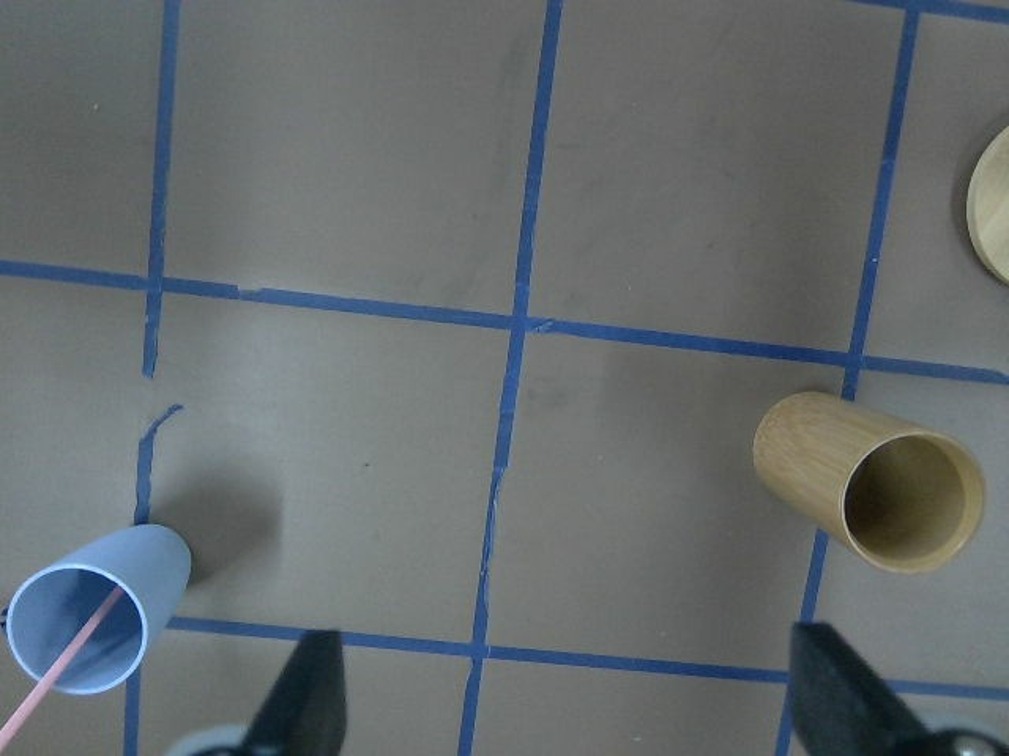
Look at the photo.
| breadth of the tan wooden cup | 7.8 cm. |
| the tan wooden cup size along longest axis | 14.4 cm. |
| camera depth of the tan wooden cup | 47.8 cm. |
